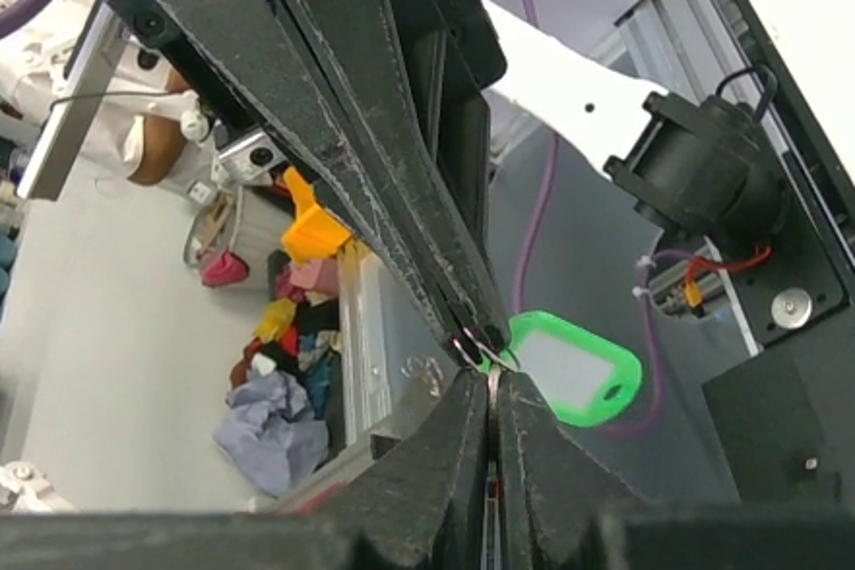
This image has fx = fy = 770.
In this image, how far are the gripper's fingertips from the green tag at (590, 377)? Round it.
3 cm.
